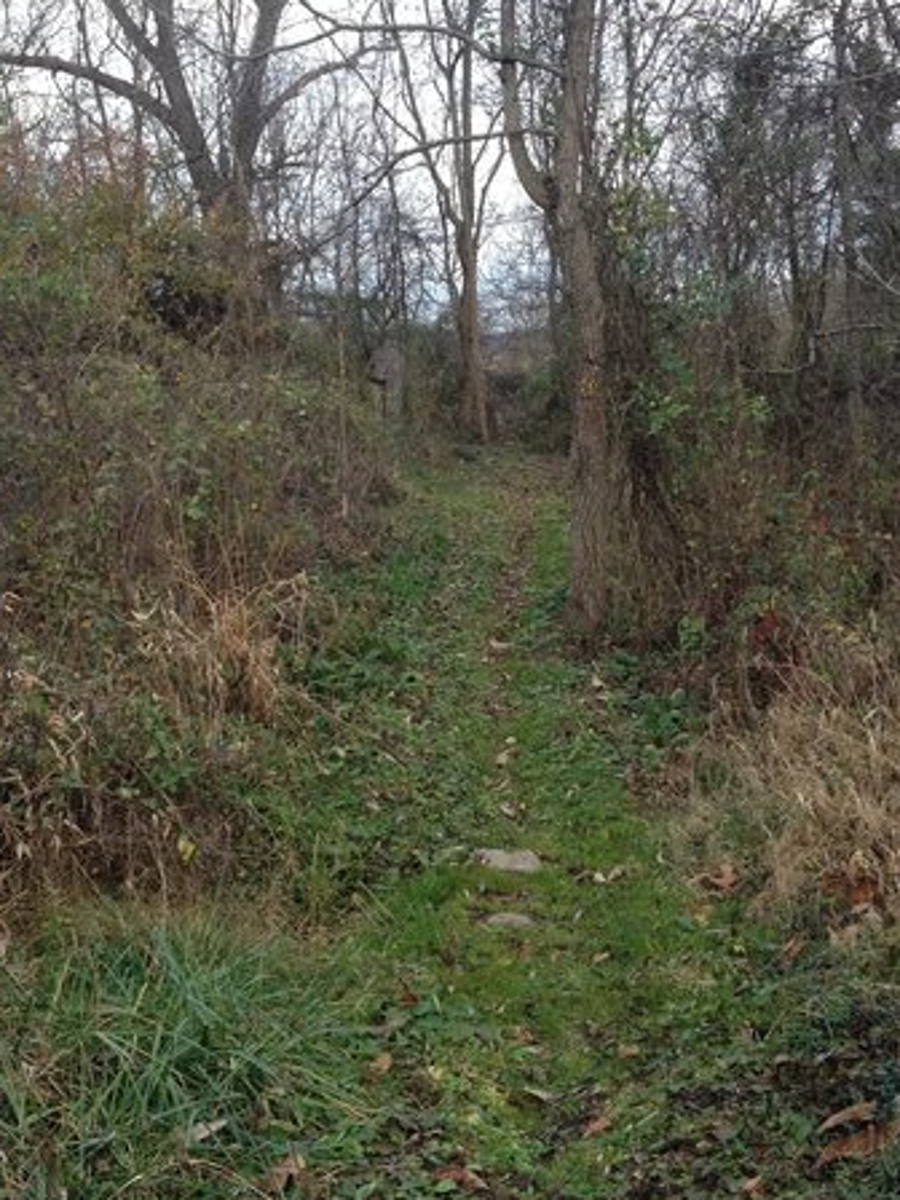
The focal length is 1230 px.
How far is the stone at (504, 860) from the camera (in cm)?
582.0
